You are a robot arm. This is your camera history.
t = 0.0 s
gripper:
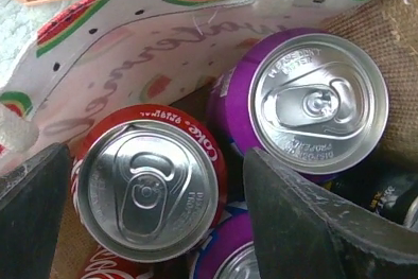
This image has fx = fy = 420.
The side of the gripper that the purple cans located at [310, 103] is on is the right.
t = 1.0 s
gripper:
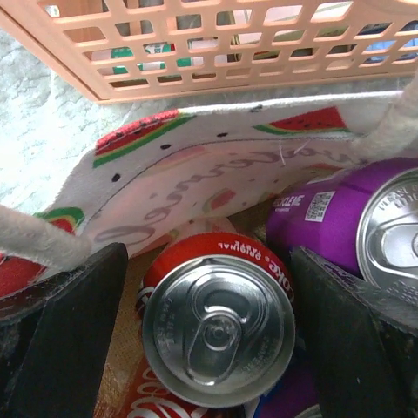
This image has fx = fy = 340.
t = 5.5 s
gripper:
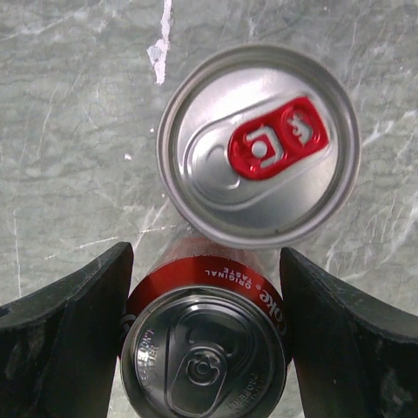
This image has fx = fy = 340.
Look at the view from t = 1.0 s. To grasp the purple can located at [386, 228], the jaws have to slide right.
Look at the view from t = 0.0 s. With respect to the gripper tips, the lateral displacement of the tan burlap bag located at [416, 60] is 3.5 inches right.
